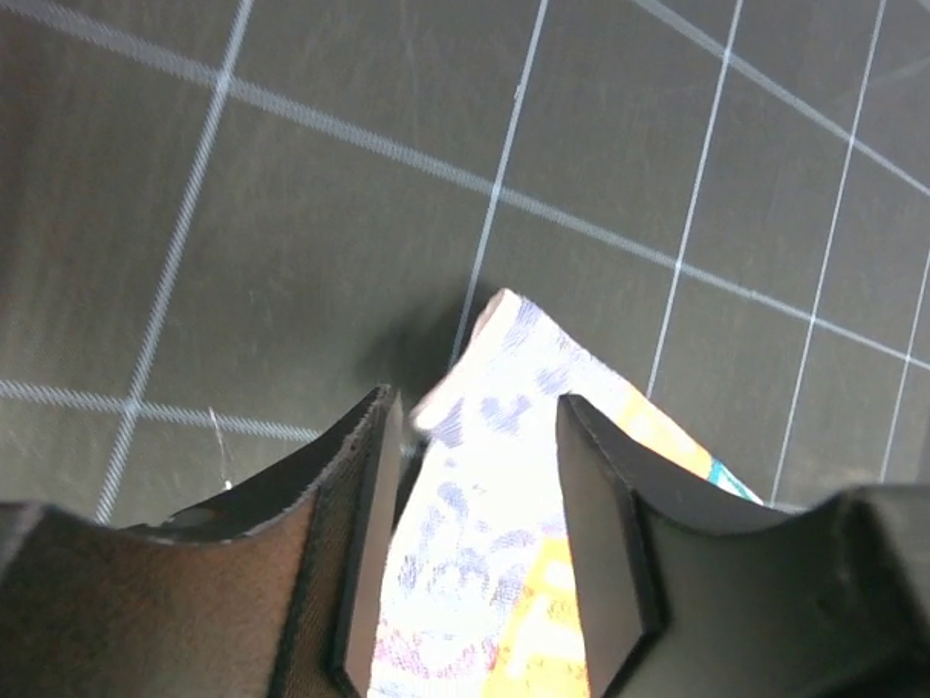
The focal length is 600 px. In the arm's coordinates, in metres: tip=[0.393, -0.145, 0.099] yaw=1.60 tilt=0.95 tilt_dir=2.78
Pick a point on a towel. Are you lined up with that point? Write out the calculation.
Towel: pixel (478, 591)
Where the gripper would land if it went straight down: (374, 378)
Offset right in the image ≈ 0.038 m
Offset up in the image ≈ -0.085 m
Image right, in the arm's axes = (cos(yaw), sin(yaw)) = (cos(1.60), sin(1.60)) = (-0.029, 1.000)
Image up, in the arm's axes = (-sin(yaw), cos(yaw)) = (-1.000, -0.029)
Move = offset right × image right + offset up × image up = 0.038 × (-0.029, 1.000) + (-0.085) × (-1.000, -0.029) = (0.084, 0.040) m
New position = tip + move = (0.393, -0.145) + (0.084, 0.040) = (0.477, -0.105) m
Distance to move = √(0.084² + 0.040²) = 0.093 m
Lined up (within 0.02 m)? 0.093 ≥ 0.02, so no
